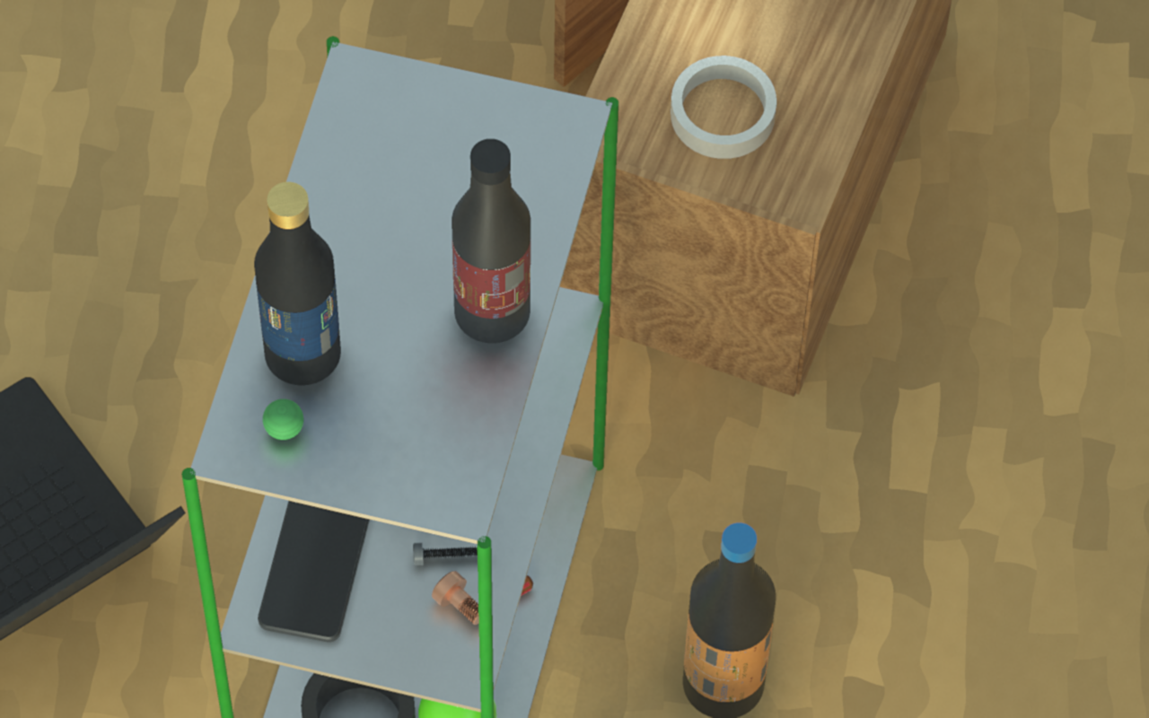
Q1. For this image, determine the depth of the bottle at (729, 629).
a. 1.47 m
b. 2.27 m
c. 3.50 m
A1. c

Q2. Depth estimate for the bolt at (456, 595), please.
a. 6.19 m
b. 3.34 m
A2. b

Q3. Let me check the distance from the surface at (263, 104) to the bolt at (456, 595).
a. 0.81 m
b. 0.57 m
c. 1.15 m
d. 1.64 m
A3. a

Q4. i need the depth for the surface at (705, 654)
a. 2.10 m
b. 1.24 m
c. 3.56 m
A4. c

Q5. distance camera the phone at (312, 573)
a. 1.85 m
b. 6.11 m
c. 3.37 m
A5. c

